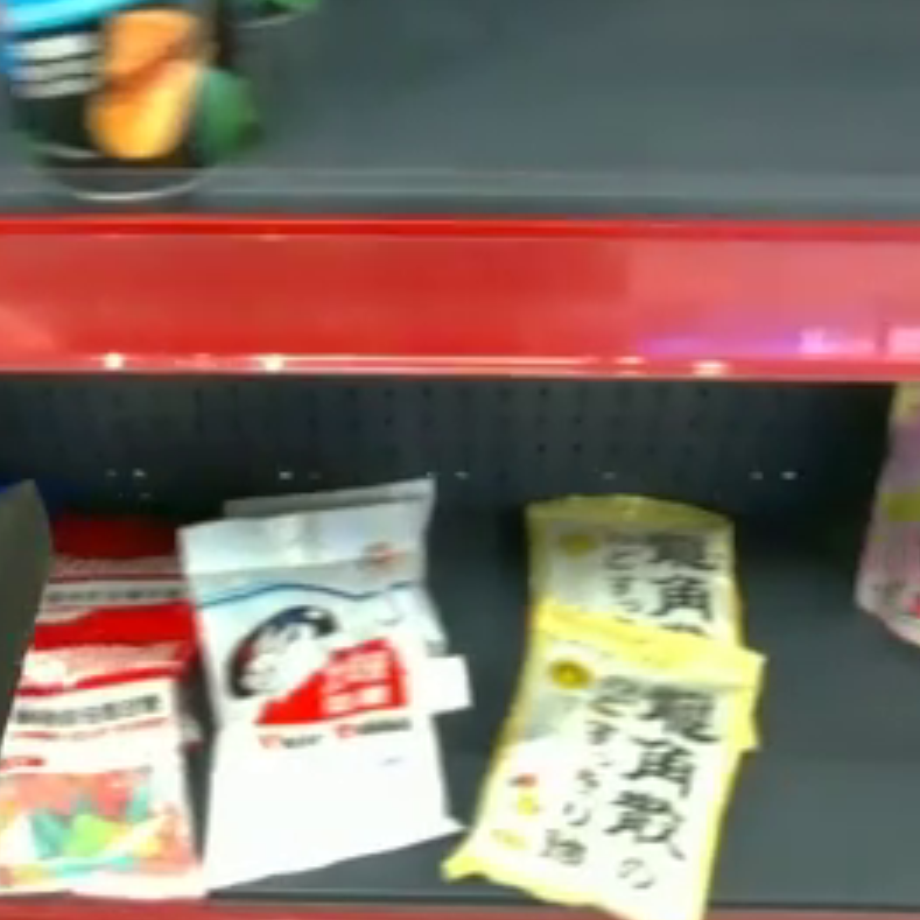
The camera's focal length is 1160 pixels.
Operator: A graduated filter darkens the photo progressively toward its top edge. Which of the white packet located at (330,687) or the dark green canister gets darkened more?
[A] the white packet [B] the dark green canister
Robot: B
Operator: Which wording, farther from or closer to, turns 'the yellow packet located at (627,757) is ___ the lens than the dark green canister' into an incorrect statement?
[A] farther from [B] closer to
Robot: B
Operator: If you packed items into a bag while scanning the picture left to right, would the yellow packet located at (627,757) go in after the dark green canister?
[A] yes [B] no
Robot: A
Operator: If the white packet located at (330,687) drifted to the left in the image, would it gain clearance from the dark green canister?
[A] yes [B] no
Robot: B
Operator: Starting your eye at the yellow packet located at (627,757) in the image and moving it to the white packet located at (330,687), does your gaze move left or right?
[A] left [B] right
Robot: A
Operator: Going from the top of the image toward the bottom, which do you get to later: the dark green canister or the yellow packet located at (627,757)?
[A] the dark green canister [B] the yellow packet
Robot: B
